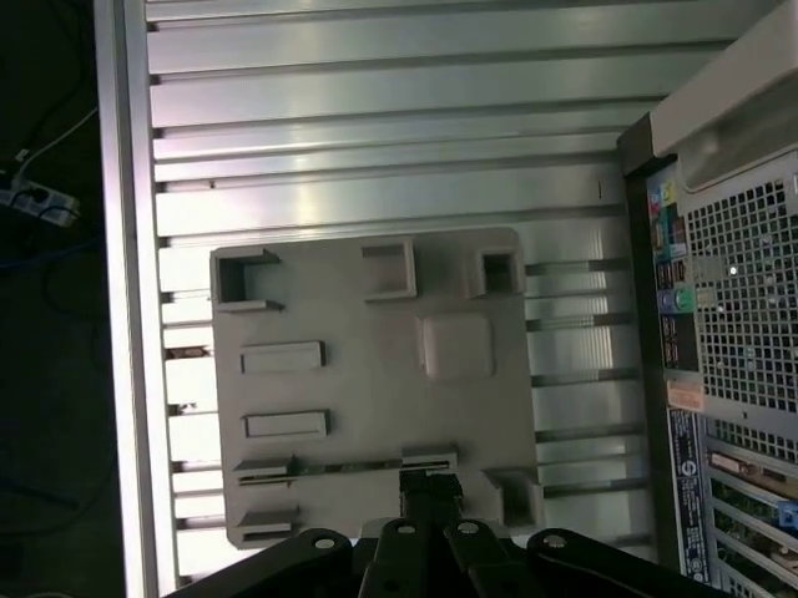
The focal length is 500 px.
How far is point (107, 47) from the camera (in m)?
0.355
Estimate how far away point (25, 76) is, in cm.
117.8
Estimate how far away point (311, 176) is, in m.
0.356
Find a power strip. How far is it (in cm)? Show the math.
Location: (65, 206)
Endpoints: (33, 217), (44, 186)
Apparent span = √((44 − 33)² + (217 − 186)²) = 33 px
Real span ≈ 7.6 cm
Distance from the camera = focal length × real span ÷ apparent span = 500 × 7.6 ÷ 33 = 115.2 cm
